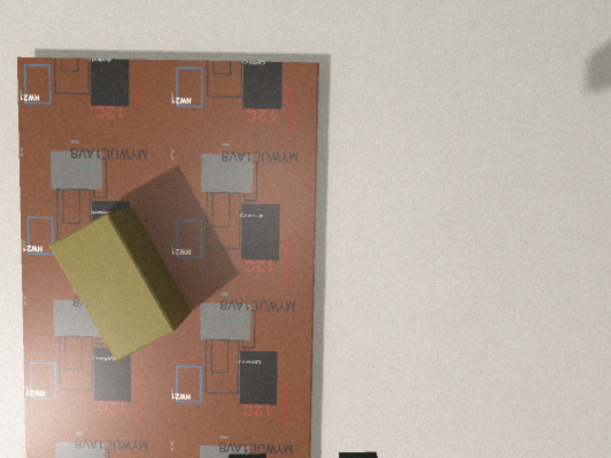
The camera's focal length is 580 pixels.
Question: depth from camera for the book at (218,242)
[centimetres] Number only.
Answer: 28.3

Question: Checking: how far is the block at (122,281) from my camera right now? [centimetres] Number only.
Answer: 24.8

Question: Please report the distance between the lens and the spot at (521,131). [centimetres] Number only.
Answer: 28.6

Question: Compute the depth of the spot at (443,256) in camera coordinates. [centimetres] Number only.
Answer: 29.2

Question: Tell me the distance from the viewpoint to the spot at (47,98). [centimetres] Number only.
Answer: 27.8

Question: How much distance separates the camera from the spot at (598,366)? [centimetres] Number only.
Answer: 29.7

